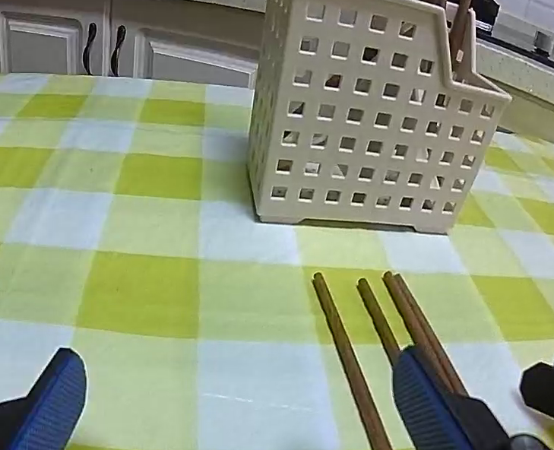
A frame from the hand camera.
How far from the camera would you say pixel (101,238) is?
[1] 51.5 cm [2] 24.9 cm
2

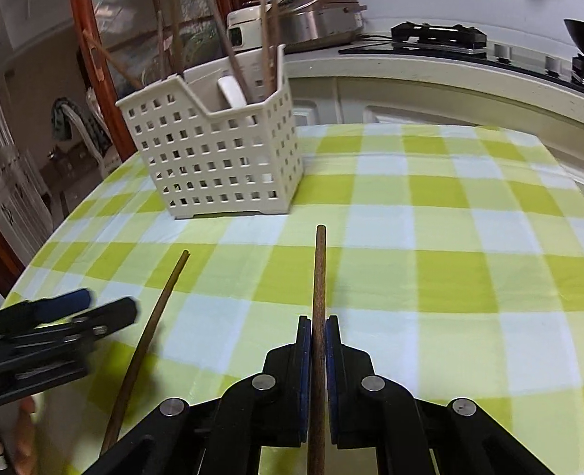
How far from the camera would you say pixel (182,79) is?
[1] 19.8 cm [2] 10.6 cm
1

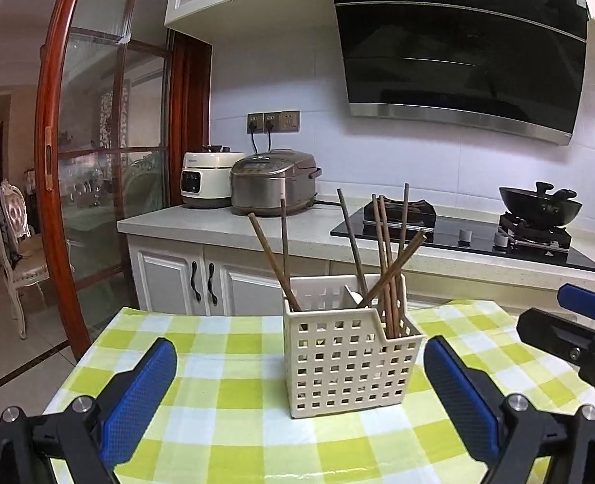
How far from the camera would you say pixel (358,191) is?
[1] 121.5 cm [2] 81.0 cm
1

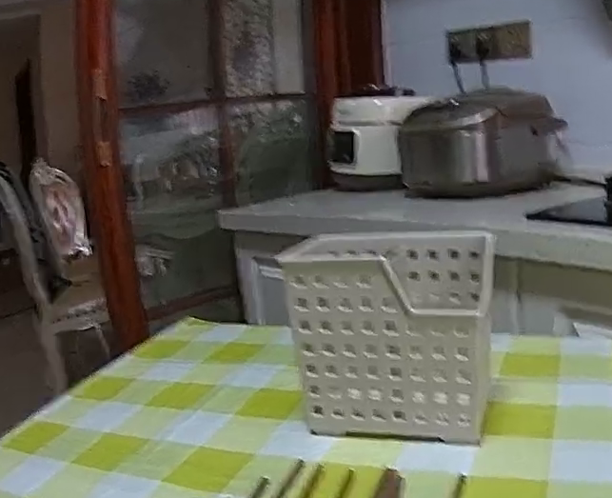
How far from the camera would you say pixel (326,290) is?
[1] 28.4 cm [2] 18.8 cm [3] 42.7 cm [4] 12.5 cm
3

